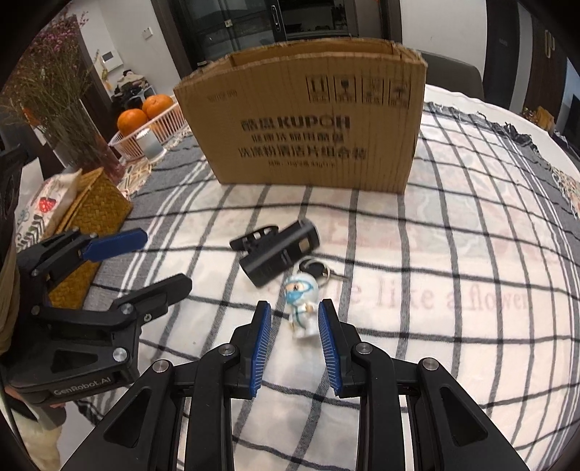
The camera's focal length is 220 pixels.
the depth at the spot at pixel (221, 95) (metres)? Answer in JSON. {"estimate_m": 0.16}
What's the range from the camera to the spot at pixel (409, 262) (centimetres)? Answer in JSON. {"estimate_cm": 18}
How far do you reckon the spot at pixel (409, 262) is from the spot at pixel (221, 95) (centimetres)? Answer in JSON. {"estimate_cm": 23}
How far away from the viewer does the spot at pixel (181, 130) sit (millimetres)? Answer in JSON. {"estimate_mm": 447}
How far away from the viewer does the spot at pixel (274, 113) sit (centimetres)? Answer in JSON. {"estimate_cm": 17}
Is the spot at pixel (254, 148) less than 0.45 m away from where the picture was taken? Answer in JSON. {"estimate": true}
